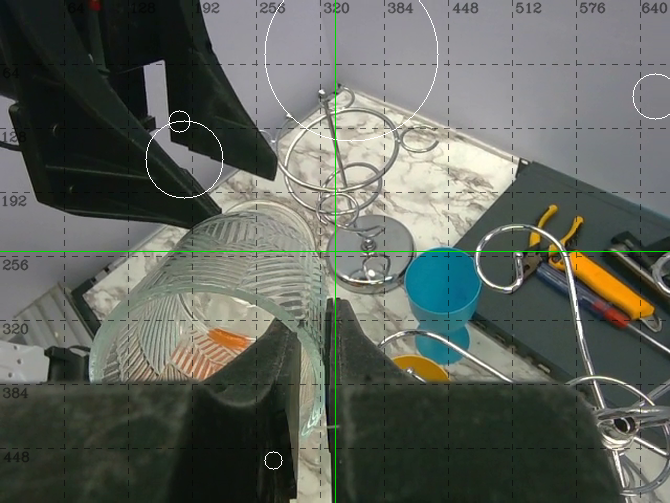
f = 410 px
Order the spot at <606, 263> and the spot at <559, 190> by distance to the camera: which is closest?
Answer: The spot at <606, 263>.
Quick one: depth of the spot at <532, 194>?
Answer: ~25.2 in.
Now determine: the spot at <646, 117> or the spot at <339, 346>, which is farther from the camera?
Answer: The spot at <646, 117>.
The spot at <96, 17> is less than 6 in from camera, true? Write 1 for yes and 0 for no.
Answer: 0
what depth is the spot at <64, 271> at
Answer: ~30.3 in.
